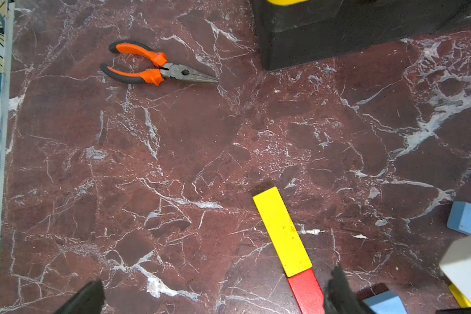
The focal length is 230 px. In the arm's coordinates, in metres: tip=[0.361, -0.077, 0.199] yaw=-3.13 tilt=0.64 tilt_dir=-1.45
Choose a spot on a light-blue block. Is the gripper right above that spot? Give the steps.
Light-blue block: at (386, 304)
Spot straight below the gripper: (225, 231)
Gap right in the image ≈ 0.167 m
Gap up in the image ≈ -0.066 m
Image right, in the arm's axes = (cos(yaw), sin(yaw)) = (cos(-3.13), sin(-3.13)) = (-1.000, -0.012)
Image up, in the arm's axes = (-sin(yaw), cos(yaw)) = (0.012, -1.000)
Move = gap right * image right + gap up * image up = 0.167 * (-1.000, -0.012) + (-0.066) * (0.012, -1.000) = (-0.168, 0.064) m
Goal = tip + move = (0.361, -0.077) + (-0.168, 0.064) = (0.193, -0.013) m
Distance to move = sqrt((-0.168)^2 + 0.064^2) = 0.180 m
Lined up (within 0.02 m)? 0.180 >= 0.02, so no
